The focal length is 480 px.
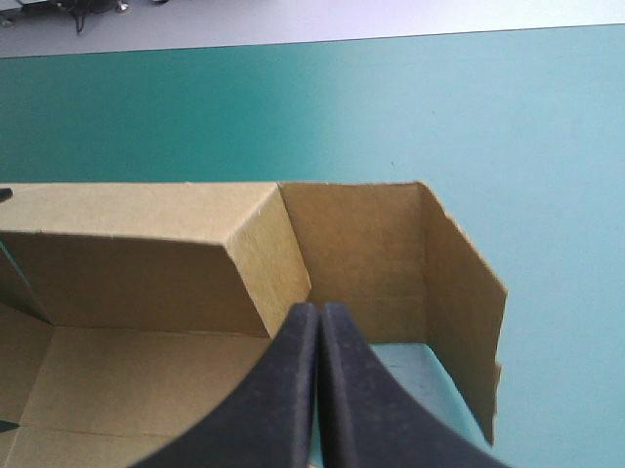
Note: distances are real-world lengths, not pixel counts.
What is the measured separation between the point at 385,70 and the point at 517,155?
0.203 m

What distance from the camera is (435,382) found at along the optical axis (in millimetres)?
422

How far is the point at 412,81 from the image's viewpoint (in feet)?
2.011

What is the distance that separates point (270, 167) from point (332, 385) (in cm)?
50.0

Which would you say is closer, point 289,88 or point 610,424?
point 610,424

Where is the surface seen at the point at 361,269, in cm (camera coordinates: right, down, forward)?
(4.0, 4.7, 38.7)

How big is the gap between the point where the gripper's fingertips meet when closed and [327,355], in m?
0.028

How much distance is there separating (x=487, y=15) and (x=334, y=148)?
29.3 cm

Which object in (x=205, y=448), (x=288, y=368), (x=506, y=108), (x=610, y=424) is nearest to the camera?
(x=205, y=448)

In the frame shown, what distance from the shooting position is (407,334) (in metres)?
0.428

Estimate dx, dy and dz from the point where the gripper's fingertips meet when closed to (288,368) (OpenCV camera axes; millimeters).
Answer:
(-5, -4, -35)

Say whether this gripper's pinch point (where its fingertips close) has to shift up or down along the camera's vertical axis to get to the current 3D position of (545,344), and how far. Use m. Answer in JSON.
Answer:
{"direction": "down", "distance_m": 0.084}

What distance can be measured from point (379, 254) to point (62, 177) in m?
0.446

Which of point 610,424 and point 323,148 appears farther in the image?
point 323,148

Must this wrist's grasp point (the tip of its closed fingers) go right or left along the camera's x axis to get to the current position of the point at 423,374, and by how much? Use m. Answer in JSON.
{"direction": "right", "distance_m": 0.097}

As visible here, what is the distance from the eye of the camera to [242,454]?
0.199ft

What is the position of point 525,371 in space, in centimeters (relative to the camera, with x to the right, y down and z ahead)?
(18.2, 13.7, 41.4)

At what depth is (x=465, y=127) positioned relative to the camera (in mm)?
561

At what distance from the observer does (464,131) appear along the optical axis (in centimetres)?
55.9

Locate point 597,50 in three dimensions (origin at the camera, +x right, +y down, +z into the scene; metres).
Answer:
(0.347, -0.196, 0.591)

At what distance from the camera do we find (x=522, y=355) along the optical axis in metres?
0.421

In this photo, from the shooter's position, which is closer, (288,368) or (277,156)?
(288,368)

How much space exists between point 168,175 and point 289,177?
0.502ft

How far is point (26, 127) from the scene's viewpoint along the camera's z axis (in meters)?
0.679

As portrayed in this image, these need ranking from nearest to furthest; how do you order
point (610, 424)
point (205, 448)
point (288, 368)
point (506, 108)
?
point (205, 448) → point (288, 368) → point (610, 424) → point (506, 108)

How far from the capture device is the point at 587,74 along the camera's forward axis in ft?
1.883

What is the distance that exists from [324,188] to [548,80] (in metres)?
0.385
